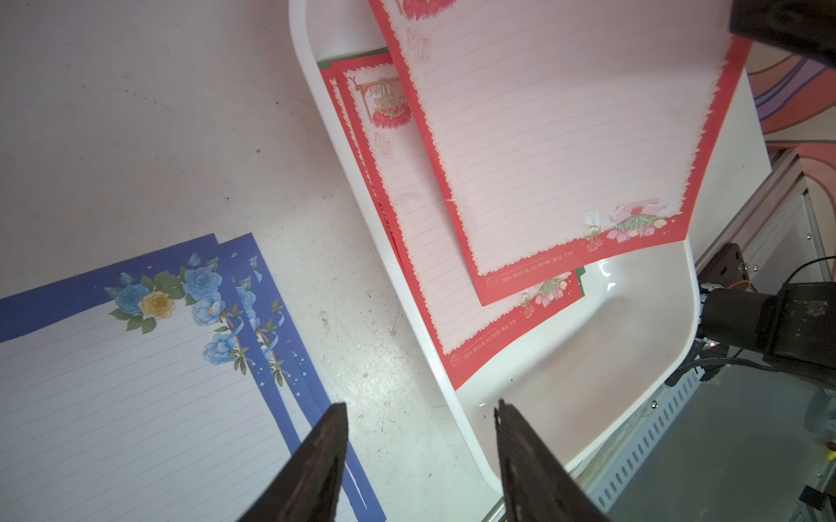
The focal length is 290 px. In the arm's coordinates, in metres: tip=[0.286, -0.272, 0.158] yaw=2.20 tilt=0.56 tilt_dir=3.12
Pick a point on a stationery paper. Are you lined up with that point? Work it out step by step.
Stationery paper: pixel (570, 100)
Spot straight below the gripper: (355, 319)
Error right in the image ≈ 0.122 m
Error up in the image ≈ 0.139 m
Image right, in the arm's axes = (cos(yaw), sin(yaw)) = (cos(2.20), sin(2.20)) = (-0.589, 0.808)
Image up, in the arm's axes = (-sin(yaw), cos(yaw)) = (-0.808, -0.589)
Move = error right × image right + error up × image up = 0.122 × (-0.589, 0.808) + 0.139 × (-0.808, -0.589) = (-0.184, 0.017) m
New position = tip + move = (0.286, -0.272) + (-0.184, 0.017) = (0.102, -0.255) m
Length of the move = √((-0.184)² + 0.017²) = 0.185 m
Lined up (within 0.02 m)? 0.185 ≥ 0.02, so no
